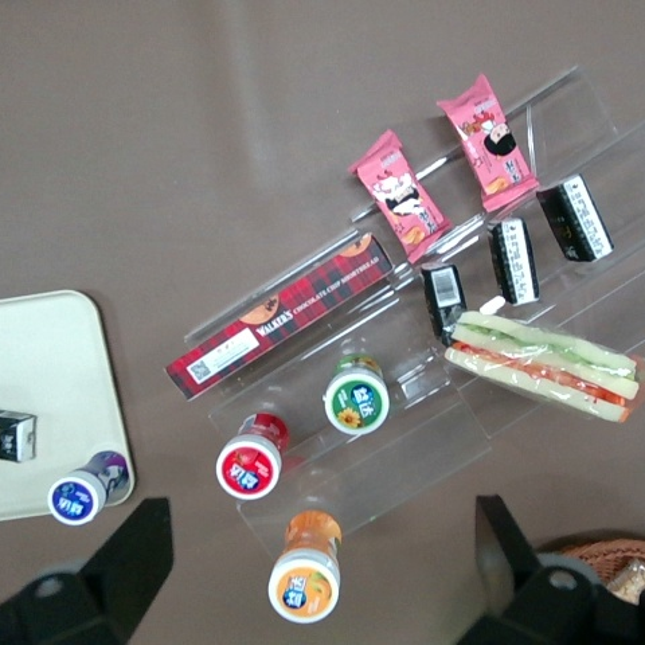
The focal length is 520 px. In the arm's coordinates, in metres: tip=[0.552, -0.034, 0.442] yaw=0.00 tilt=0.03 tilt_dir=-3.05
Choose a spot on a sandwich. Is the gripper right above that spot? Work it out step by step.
Sandwich: at (556, 366)
Going straight down, the gripper lands at: (367, 319)
Gap right in the picture ~ 0.145 m
Gap up in the picture ~ -0.011 m
Picture right, in the arm's axes = (cos(yaw), sin(yaw)) = (cos(0.00), sin(0.00)) = (1.000, 0.000)
Picture up, in the arm's axes = (-sin(yaw), cos(yaw)) = (0.000, 1.000)
Move = gap right * picture right + gap up * picture up = 0.145 * (1.000, 0.000) + (-0.011) * (0.000, 1.000) = (0.145, -0.011) m
New position = tip + move = (0.552, -0.034) + (0.145, -0.011) = (0.697, -0.045) m
Distance to move = sqrt(0.145**2 + (-0.011)**2) = 0.145 m
Lined up (within 0.02 m)? 0.145 >= 0.02, so no
